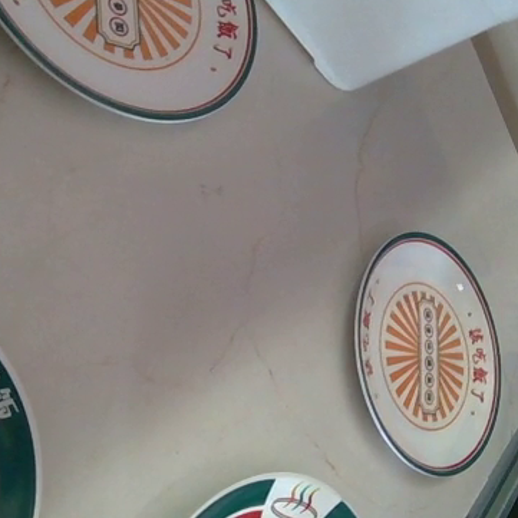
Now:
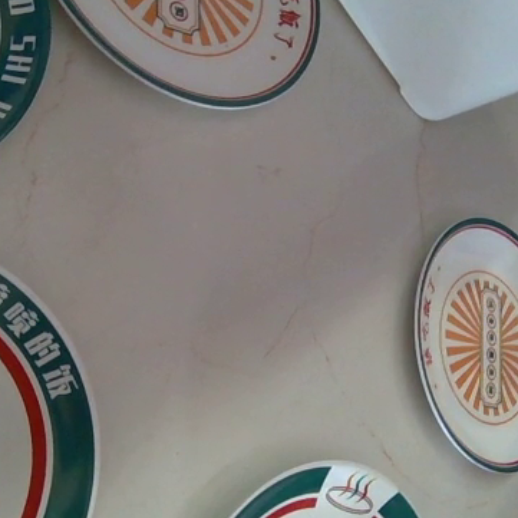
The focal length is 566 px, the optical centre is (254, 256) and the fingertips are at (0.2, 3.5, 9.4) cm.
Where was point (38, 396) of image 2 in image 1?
out of view
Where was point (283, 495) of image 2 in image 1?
[228, 509]
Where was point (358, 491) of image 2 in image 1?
[302, 501]
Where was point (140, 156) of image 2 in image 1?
[82, 174]
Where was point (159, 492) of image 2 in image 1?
[104, 512]
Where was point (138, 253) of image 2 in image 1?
[80, 273]
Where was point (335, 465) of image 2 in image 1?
[279, 477]
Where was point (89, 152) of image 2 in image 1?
[29, 172]
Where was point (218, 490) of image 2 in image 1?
[164, 507]
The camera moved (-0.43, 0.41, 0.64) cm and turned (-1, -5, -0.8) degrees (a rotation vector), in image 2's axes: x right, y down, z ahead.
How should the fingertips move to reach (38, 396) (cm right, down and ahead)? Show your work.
In image 1: out of view, so can't triangulate
Depth: about 22.9 cm
Right of the camera = (x - centre x) * depth / focal length = (38 - 254) * 22.9 / 566 = -8.7 cm
Down from the camera = (y - centre y) * depth / focal length = (396 - 256) * 22.9 / 566 = 5.7 cm
Offset = (right, down, depth) - fingertips = (-8.7, 5.7, 22.9) - (0.2, 3.5, 9.4) = (-8.9, 2.2, 13.5) cm
Between the fingers? no
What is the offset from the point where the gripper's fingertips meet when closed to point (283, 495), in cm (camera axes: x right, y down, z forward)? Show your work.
In image 1: (228, 509)
Lens distortion: small
Corrected for the turn = (228, 509) rotated by (1, 5, 0.8) degrees = (274, 497)
Shift in x = 274 - 283 = -9 px, too small to triangulate
Depth: about 28.3 cm
Right of the camera: about 1.4 cm
Down from the camera: about 12.1 cm
Offset = (right, down, depth) - fingertips = (1.4, 12.1, 28.3) - (0.2, 3.5, 9.4) = (1.2, 8.6, 18.9) cm
Between the fingers? no
